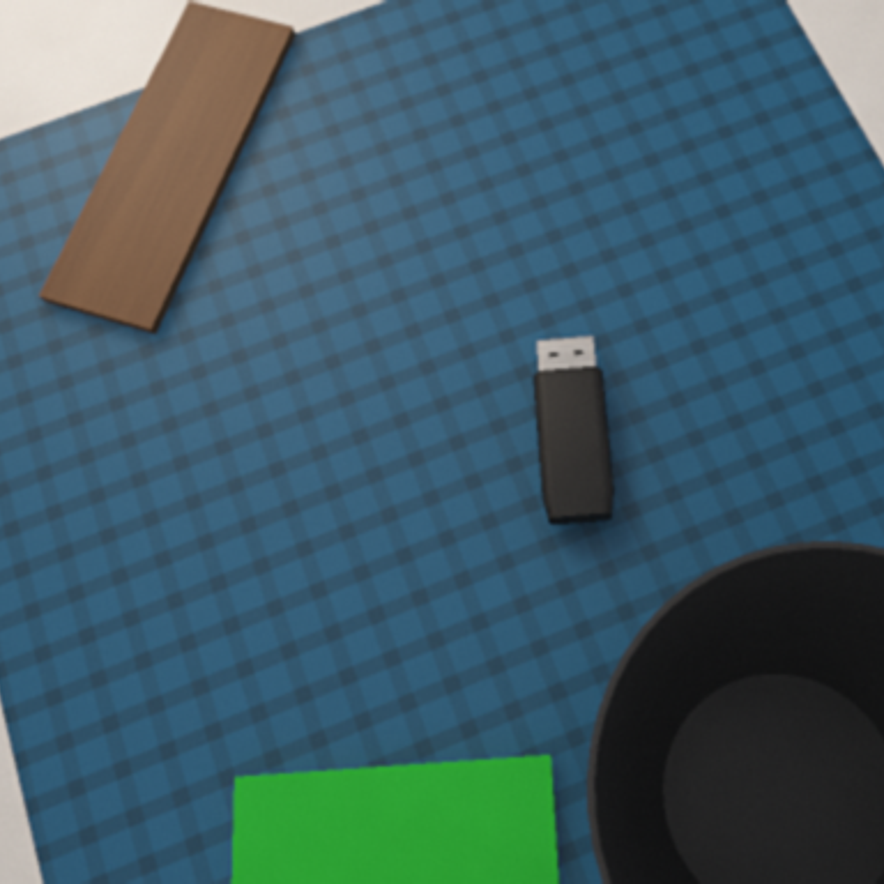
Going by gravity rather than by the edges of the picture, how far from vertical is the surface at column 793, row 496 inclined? 90°
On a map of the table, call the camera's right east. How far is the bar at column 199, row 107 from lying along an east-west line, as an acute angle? 70°
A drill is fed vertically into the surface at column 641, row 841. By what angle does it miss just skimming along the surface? 19°
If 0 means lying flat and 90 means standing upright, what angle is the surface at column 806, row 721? 0°
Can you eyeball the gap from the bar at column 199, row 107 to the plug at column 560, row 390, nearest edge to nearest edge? 3.8 inches
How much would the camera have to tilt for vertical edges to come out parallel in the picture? 70°
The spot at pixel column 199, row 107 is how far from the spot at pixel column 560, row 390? 5.3 inches
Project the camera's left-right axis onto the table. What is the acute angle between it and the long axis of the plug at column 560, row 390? 88°
